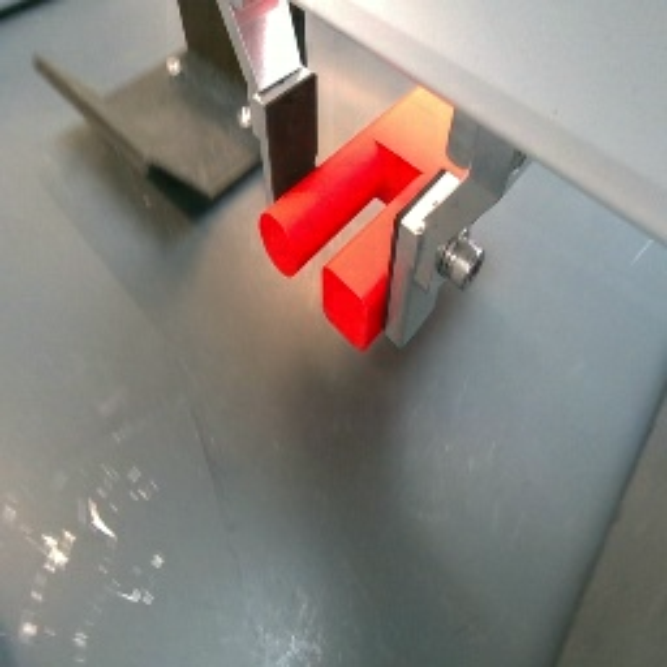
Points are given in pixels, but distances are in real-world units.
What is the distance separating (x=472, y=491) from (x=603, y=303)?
0.325ft

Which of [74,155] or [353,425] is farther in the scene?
[74,155]

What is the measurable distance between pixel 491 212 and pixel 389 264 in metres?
0.113

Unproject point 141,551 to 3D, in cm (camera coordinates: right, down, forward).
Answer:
(-6.3, 5.6, 13.9)

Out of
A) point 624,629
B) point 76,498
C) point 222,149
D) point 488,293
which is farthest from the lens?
point 222,149

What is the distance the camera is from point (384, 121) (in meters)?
0.171

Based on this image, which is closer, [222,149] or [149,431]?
[149,431]

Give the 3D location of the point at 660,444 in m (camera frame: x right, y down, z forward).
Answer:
(0.116, 0.029, 0.140)

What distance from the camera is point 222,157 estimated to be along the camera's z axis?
233mm

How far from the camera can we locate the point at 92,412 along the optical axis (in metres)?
0.165

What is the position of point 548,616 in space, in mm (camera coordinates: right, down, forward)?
(70, 67, 126)

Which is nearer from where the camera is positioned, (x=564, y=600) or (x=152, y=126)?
(x=564, y=600)

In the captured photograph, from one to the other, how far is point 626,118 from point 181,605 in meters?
0.146

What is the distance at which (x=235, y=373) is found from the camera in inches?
6.77

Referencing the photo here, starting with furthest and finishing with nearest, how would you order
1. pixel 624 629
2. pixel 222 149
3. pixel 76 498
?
1. pixel 222 149
2. pixel 76 498
3. pixel 624 629

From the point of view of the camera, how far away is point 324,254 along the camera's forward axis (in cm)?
20.3

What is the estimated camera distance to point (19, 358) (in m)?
0.179

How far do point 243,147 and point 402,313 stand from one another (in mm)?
151

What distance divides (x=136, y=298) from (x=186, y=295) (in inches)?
0.94

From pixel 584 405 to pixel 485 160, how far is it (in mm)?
103

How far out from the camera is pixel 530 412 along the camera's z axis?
0.524 ft

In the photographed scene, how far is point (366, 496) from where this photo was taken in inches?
5.75

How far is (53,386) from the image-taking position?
0.171 meters
